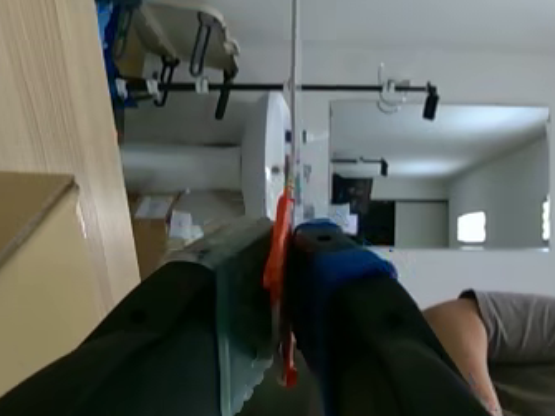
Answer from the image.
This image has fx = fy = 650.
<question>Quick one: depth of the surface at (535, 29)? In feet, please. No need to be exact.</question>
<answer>7 ft</answer>
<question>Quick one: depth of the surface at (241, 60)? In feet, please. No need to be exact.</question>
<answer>8 ft</answer>
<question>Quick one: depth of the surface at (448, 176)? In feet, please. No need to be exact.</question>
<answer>9 ft</answer>
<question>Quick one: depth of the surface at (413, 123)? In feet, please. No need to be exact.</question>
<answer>9 ft</answer>
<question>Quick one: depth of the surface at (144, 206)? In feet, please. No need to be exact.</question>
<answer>7 ft</answer>
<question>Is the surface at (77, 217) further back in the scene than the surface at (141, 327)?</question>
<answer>yep</answer>
